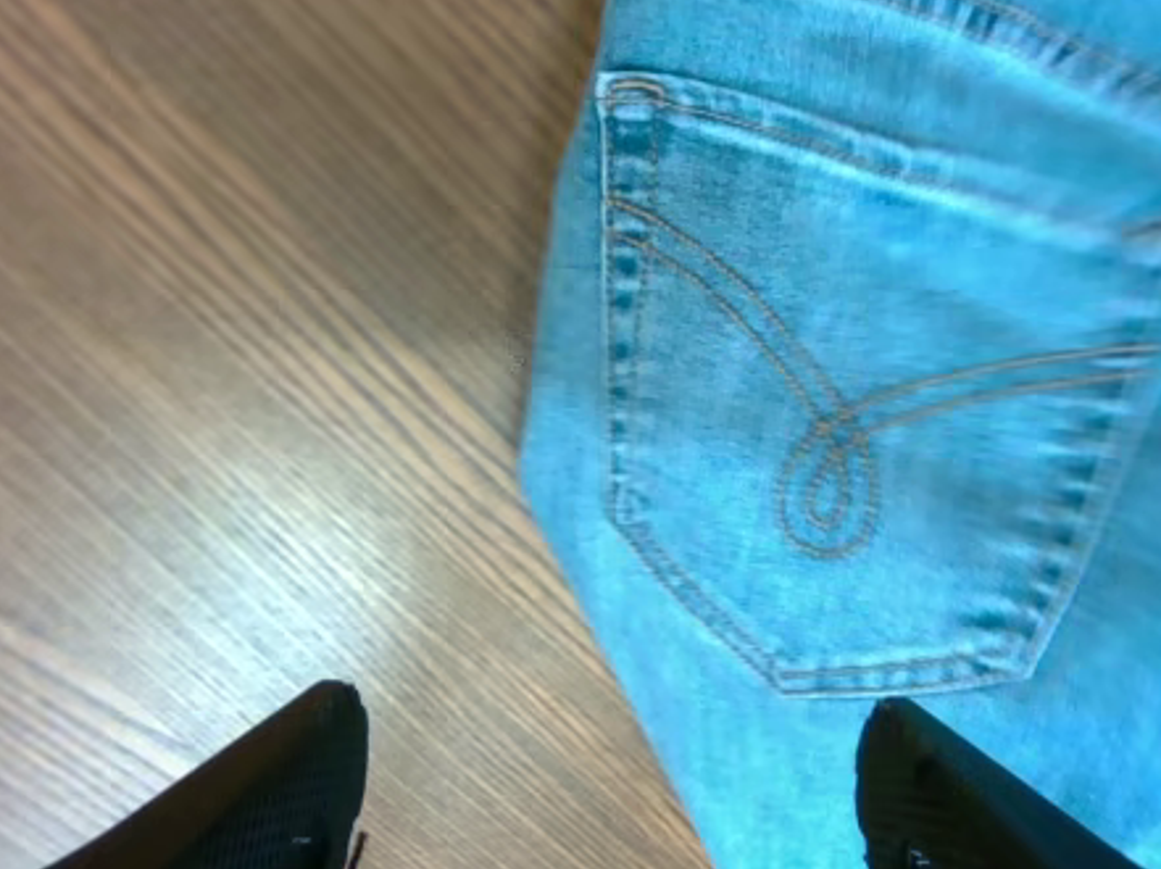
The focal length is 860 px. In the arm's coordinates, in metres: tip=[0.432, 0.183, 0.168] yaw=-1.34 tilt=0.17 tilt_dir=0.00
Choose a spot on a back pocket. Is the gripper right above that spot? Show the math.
Back pocket: at (883, 427)
Spot straight below the gripper: (595, 377)
Gap right in the picture ≈ 0.091 m
Gap up in the picture ≈ -0.016 m
Picture right, in the arm's axes = (cos(yaw), sin(yaw)) = (cos(-1.34), sin(-1.34)) = (0.229, -0.973)
Picture up, in the arm's axes = (-sin(yaw), cos(yaw)) = (0.973, 0.229)
Move = gap right × picture right + gap up × picture up = 0.091 × (0.229, -0.973) + (-0.016) × (0.973, 0.229) = (0.005, -0.092) m
Goal = tip + move = (0.432, 0.183) + (0.005, -0.092) = (0.437, 0.091) m
Length of the move = √(0.005² + (-0.092)²) = 0.092 m
Lined up (within 0.02 m)? 0.092 ≥ 0.02, so no
